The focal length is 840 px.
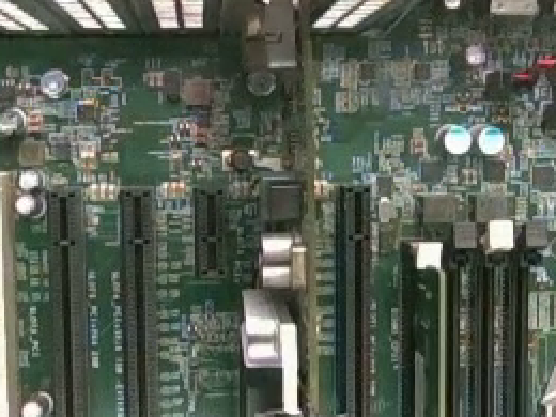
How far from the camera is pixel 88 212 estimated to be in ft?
0.784

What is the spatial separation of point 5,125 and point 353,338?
115mm

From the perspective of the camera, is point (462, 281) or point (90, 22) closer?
point (90, 22)

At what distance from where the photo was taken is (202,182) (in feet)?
0.791

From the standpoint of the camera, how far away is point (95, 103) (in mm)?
237

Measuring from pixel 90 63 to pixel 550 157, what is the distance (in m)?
0.136

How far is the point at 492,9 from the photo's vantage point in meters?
0.229

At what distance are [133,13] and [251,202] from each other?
0.229 ft

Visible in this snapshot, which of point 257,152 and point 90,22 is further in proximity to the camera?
point 257,152

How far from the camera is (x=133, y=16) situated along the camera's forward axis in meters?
0.198

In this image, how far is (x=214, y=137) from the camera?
0.241 m

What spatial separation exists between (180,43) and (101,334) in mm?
86

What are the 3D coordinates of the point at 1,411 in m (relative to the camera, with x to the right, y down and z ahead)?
(-0.076, 0.056, 0.229)

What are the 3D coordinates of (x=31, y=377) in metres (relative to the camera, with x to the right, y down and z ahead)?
(-0.071, 0.048, 0.241)

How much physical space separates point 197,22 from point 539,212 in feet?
0.378

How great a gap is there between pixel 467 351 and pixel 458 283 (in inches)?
0.84

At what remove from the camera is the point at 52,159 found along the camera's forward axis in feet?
0.777

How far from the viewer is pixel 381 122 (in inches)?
9.63

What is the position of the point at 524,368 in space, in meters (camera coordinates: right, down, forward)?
(0.073, 0.047, 0.251)

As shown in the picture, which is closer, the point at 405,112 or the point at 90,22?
the point at 90,22

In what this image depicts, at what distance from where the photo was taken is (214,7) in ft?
0.628
